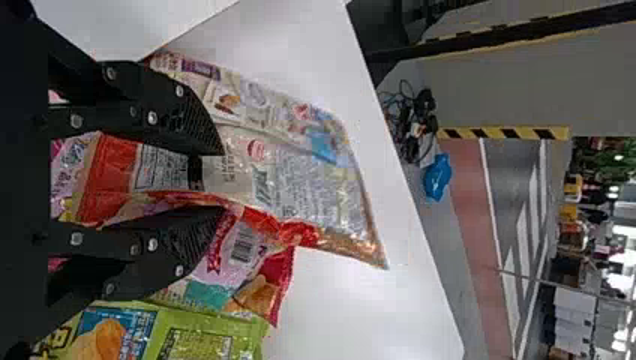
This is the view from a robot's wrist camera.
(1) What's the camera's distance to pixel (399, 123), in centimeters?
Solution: About 199.3 cm.
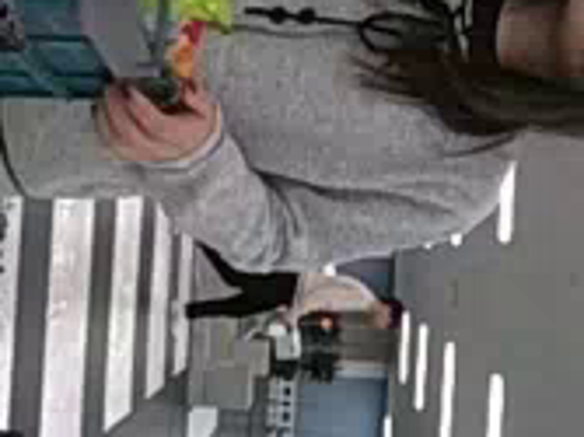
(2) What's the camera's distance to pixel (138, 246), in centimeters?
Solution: About 456.3 cm.
